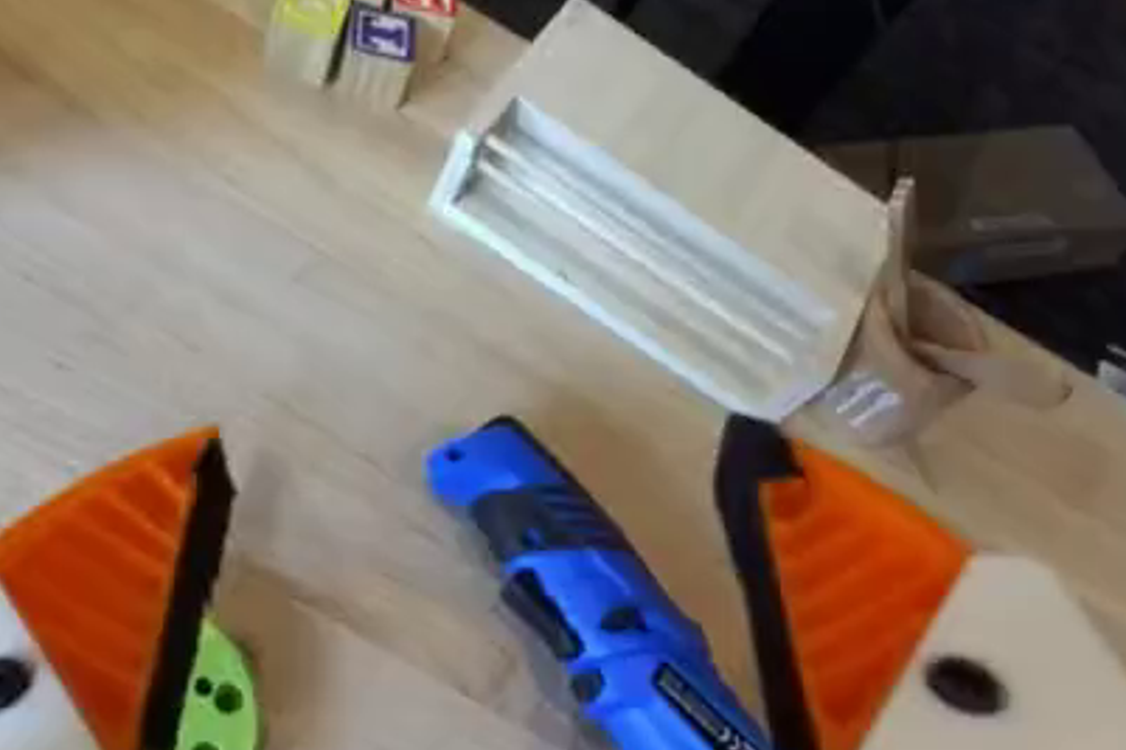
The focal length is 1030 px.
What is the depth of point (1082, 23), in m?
2.45
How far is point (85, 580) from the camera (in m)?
0.14
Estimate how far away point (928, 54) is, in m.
2.21
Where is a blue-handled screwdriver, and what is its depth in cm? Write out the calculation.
Position in the image: (627, 658)
Edge pixels: (583, 716), (704, 634)
Apparent size = √((704 − 583)² + (716 − 634)²) = 146 px
True size ≈ 5.1 cm
Depth = focal length × true size / apparent size = 1030 × 5.1 / 146 = 36.0 cm
